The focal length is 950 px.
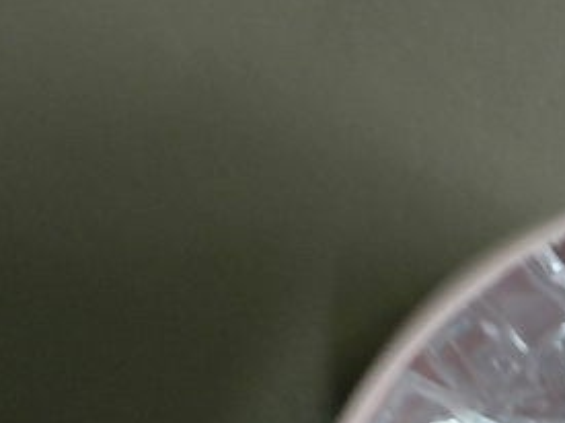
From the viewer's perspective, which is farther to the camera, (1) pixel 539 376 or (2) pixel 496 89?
(2) pixel 496 89

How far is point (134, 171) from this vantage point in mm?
280

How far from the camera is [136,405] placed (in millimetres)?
290

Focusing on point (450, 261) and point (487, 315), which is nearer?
point (487, 315)

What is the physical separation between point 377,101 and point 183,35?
0.06 metres

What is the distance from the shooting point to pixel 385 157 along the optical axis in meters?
0.28

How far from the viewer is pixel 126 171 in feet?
0.92

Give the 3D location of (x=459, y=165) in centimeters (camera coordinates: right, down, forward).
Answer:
(5.2, -1.4, 27.5)

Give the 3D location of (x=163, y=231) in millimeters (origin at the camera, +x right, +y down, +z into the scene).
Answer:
(-34, 6, 282)

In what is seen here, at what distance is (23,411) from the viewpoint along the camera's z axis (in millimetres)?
292

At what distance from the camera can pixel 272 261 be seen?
0.28 m

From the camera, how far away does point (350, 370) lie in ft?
0.94

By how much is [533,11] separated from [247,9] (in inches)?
3.23

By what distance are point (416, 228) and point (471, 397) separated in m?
0.06

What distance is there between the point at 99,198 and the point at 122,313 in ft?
0.11

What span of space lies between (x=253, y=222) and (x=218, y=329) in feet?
0.11

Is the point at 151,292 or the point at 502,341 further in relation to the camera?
the point at 151,292

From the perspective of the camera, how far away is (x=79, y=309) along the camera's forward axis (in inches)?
11.28

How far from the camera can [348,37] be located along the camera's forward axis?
0.889 ft

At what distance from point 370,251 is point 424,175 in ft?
0.09

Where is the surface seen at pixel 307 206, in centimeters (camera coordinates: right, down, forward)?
(0.7, -0.2, 27.9)
